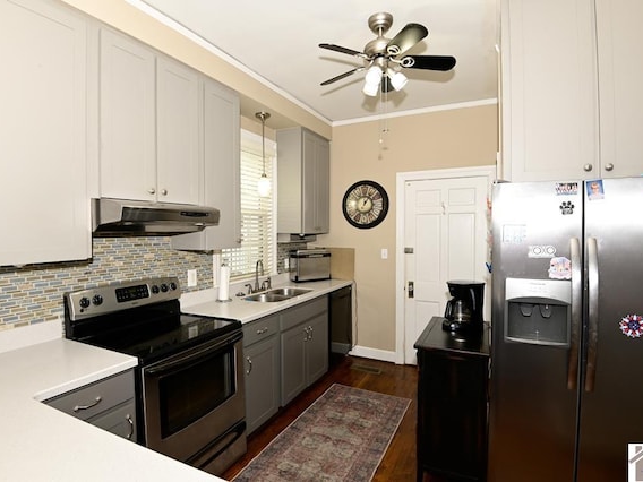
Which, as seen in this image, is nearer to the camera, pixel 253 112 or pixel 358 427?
pixel 358 427

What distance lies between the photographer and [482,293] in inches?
93.4

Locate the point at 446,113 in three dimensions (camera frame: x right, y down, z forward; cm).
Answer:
(129, -131, 385)

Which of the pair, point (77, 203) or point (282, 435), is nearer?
point (77, 203)

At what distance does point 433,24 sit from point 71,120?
7.04 feet

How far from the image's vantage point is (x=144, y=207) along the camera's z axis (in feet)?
6.21

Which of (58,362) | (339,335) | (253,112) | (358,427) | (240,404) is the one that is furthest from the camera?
(339,335)

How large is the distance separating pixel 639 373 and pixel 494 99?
9.21 feet

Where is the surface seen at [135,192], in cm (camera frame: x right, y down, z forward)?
(-103, -26, 202)

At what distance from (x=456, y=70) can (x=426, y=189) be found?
49.0 inches

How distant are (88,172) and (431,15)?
84.0 inches

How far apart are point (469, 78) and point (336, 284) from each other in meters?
2.29

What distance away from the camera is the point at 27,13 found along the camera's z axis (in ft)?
5.07

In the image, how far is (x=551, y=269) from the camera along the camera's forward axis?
173 cm

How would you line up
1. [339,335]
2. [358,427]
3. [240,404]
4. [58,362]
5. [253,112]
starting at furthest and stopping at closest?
1. [339,335]
2. [253,112]
3. [358,427]
4. [240,404]
5. [58,362]

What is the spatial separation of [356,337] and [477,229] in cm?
180

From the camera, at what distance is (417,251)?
13.1ft

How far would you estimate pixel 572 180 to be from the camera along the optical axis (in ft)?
5.93

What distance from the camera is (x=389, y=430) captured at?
2.75 meters

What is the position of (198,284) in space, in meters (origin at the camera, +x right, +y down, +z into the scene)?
(-0.96, 0.34, 2.88)

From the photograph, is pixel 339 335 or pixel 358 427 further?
pixel 339 335

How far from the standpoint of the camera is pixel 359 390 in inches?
134

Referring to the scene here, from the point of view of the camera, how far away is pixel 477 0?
211 centimetres
